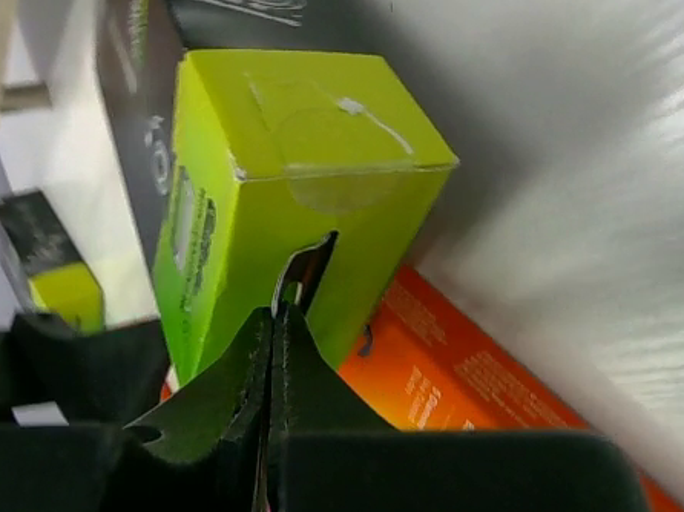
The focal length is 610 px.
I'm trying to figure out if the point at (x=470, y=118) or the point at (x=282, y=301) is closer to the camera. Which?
point at (x=282, y=301)
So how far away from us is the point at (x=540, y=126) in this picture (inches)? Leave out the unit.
6.6
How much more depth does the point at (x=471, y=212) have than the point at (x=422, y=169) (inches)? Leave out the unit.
2.5
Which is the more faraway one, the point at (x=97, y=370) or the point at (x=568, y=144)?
point at (x=97, y=370)
